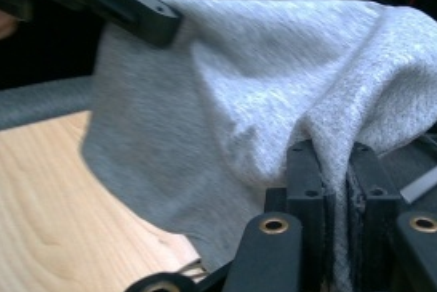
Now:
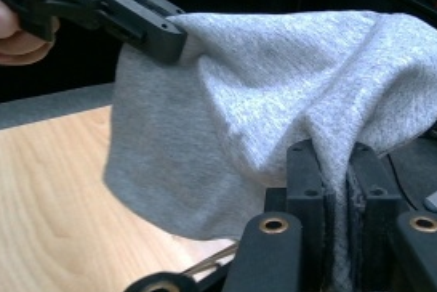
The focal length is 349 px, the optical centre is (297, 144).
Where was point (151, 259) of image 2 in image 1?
[140, 263]
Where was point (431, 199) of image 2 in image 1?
[403, 193]
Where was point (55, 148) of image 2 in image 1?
[37, 154]
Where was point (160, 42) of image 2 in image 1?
moved
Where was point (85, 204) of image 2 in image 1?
[71, 211]
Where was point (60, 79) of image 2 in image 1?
[27, 73]
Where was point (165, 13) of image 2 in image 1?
moved
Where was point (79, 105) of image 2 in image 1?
[49, 100]
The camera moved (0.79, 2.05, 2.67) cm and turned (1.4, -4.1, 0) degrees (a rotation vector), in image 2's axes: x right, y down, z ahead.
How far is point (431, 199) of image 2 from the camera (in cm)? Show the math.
Same point in image 1: (403, 193)
Lens distortion: small
Without the rotation = (403, 193) rotated by (-1.4, 4.1, 0) degrees = (431, 203)
Disparity in y = 203 - 199 = 4 px, too small to triangulate
Depth: about 145.9 cm
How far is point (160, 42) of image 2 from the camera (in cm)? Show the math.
Same point in image 1: it moved, so can't triangulate
Depth: about 18.0 cm
